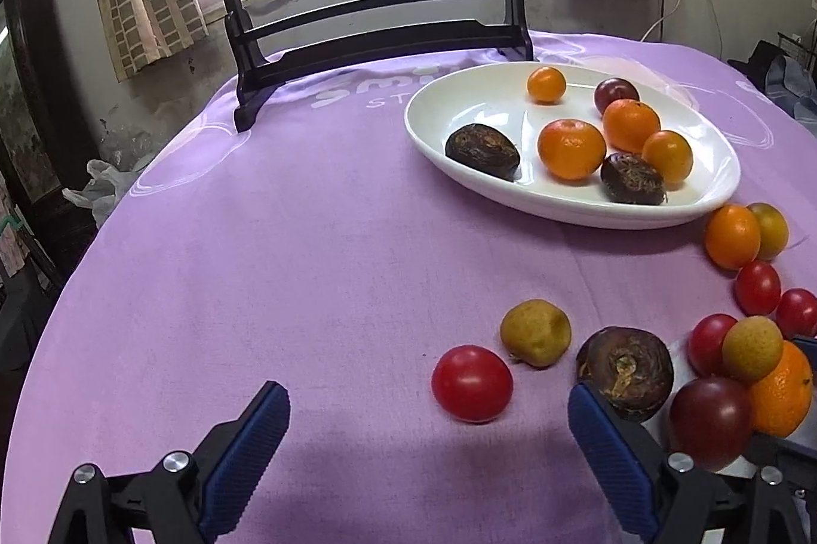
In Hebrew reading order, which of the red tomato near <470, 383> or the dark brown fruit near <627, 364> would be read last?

the red tomato

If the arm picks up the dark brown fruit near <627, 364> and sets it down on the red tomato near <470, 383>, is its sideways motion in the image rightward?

no

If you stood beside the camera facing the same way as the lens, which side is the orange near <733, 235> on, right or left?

right

